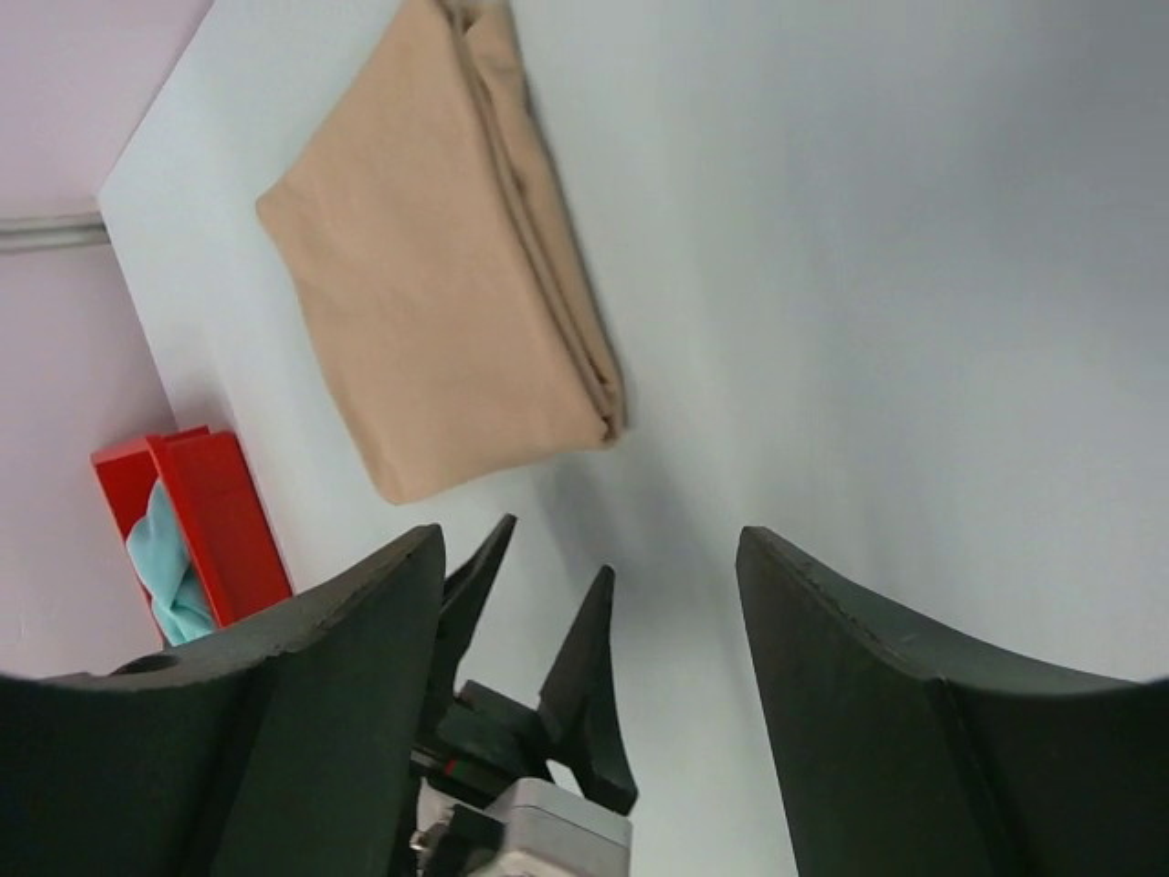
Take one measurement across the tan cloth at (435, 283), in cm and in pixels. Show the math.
Physical size ≈ 22.3 cm
Edges: (368, 61), (491, 470)
Size in pixels = √((491 - 368)² + (470 - 61)²) = 427 px
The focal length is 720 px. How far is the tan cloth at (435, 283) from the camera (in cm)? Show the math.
Depth = focal length · physical size / size in pixels = 720 · 22.3 / 427 = 37.6 cm
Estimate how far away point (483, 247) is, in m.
0.341
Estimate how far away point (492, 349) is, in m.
0.360
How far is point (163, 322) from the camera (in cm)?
75.3
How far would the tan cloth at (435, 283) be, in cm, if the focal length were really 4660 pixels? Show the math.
Depth = focal length · physical size / size in pixels = 4660 · 22.3 / 427 = 243.4 cm
